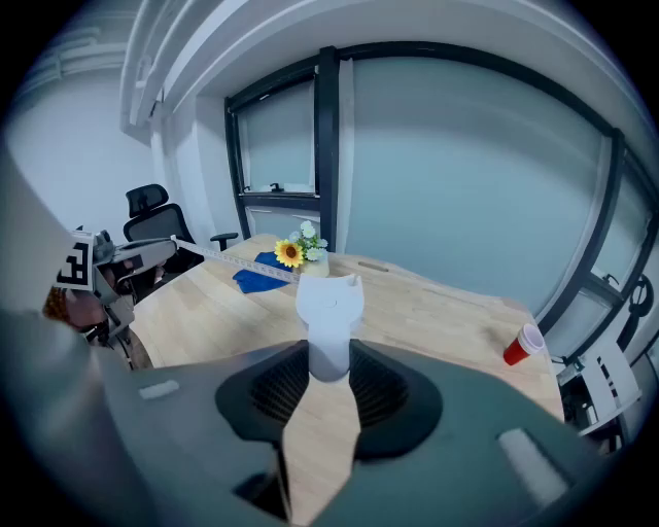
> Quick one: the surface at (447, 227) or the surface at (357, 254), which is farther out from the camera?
the surface at (357, 254)
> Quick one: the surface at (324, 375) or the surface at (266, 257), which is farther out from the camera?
the surface at (266, 257)
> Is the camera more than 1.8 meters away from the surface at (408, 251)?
no
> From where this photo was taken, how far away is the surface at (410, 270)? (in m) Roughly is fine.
0.91 meters
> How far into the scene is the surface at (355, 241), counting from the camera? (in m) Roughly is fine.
1.00 meters
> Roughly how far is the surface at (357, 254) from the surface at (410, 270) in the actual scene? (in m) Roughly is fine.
0.36 meters
